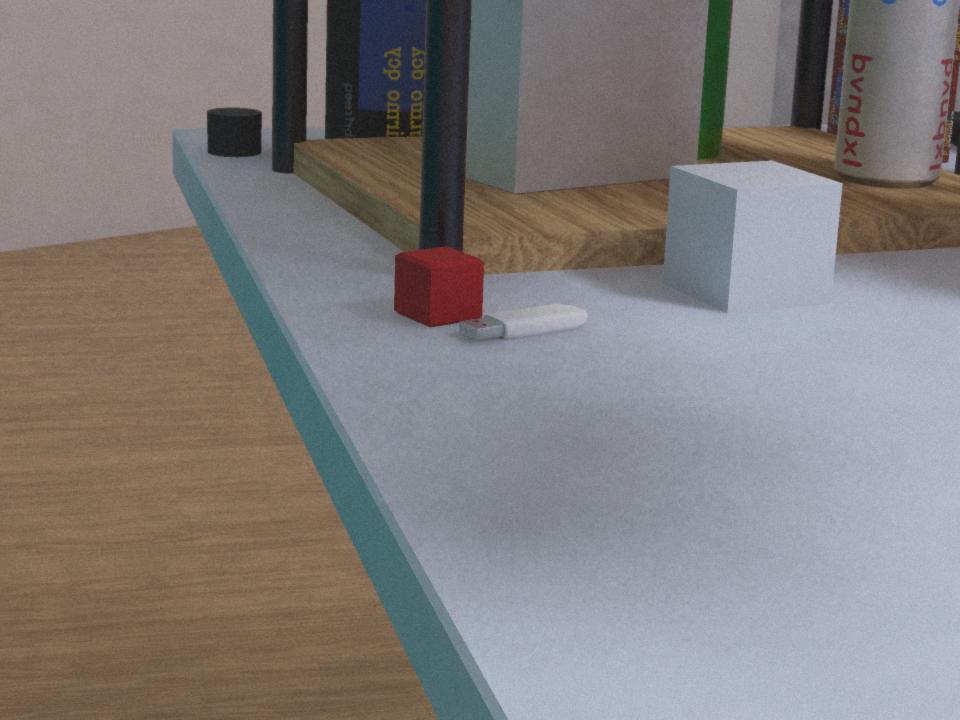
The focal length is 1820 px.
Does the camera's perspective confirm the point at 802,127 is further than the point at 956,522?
Yes

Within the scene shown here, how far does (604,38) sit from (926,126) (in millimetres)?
169

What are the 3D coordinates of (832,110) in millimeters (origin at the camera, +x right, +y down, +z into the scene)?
(219, -155, 1135)

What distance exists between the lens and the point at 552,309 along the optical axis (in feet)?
2.281

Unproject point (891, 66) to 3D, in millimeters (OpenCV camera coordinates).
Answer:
(200, -143, 887)

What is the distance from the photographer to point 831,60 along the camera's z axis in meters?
4.627

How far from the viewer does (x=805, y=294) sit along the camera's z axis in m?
0.742

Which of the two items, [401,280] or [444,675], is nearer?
[444,675]

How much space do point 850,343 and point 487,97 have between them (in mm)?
249

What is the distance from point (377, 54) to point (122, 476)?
4.682 feet

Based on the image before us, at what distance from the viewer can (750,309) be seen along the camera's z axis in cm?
73.3

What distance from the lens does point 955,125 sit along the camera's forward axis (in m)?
1.130

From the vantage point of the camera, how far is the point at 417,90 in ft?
3.285

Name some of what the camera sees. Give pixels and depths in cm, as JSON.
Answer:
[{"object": "cap", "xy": [234, 132], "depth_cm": 100.3}, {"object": "cube", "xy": [751, 235], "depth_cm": 72.3}]

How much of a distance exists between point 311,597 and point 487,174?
3.902ft

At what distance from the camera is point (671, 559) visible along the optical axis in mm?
485

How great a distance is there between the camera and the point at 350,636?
6.246 ft

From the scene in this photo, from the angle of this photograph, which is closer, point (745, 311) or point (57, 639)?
point (745, 311)
